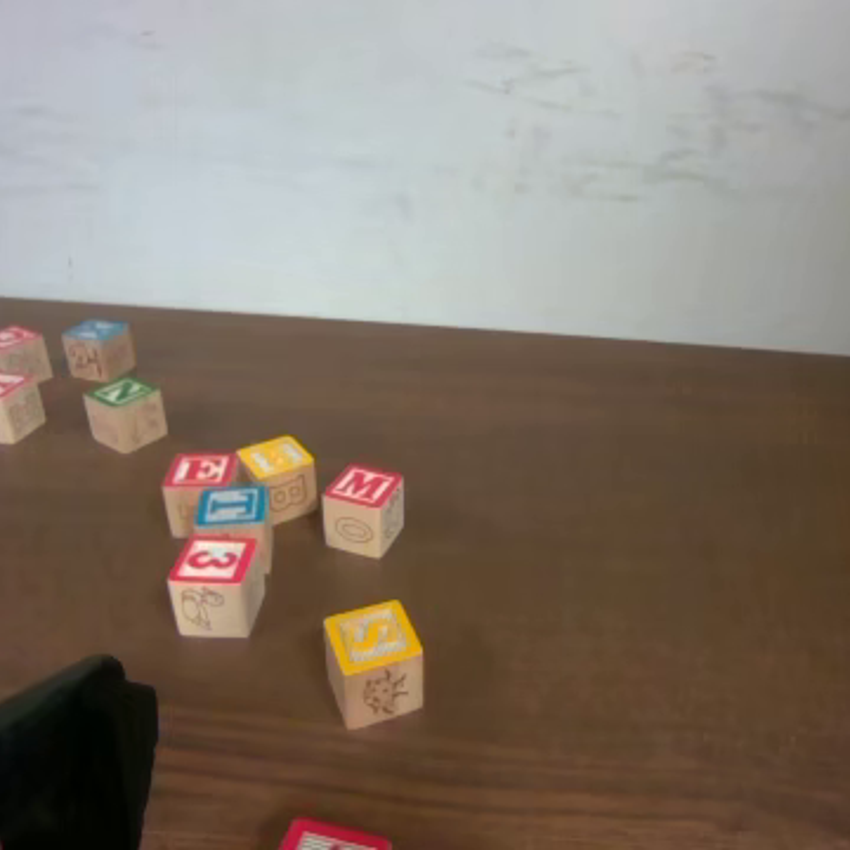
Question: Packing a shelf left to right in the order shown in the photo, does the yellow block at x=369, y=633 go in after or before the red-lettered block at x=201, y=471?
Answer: after

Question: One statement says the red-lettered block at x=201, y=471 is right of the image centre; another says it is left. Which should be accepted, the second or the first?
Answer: the second

